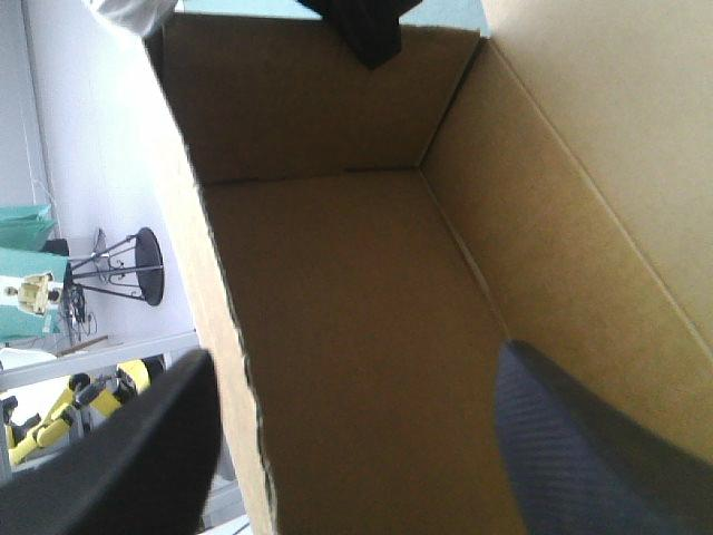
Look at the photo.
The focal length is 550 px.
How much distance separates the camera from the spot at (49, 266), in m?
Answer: 3.378
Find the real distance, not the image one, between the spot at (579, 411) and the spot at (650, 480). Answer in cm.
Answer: 1.9
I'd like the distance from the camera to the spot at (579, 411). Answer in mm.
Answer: 87
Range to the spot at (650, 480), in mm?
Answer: 68
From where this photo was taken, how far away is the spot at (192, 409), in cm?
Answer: 10.1
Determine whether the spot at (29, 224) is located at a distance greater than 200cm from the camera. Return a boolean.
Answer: true
